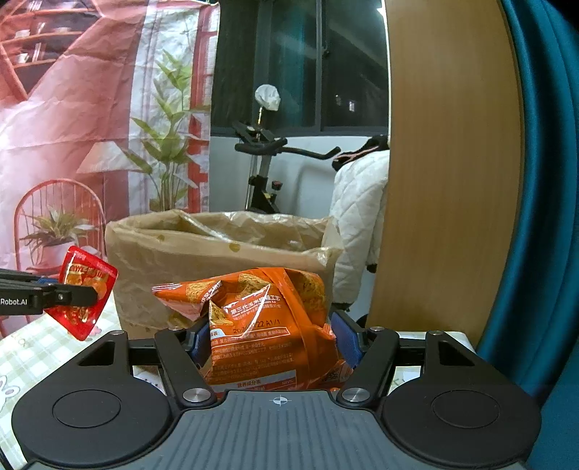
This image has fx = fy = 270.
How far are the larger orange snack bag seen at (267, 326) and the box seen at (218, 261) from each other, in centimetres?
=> It's about 16.7 centimetres.
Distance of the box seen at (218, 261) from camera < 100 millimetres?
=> nope
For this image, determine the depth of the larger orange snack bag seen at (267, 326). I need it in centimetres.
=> That's 11.5 centimetres.
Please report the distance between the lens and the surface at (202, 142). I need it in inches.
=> The surface at (202, 142) sits about 46.4 inches away.
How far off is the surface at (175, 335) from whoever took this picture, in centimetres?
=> Estimated at 8.9 centimetres.
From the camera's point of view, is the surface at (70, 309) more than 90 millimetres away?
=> yep
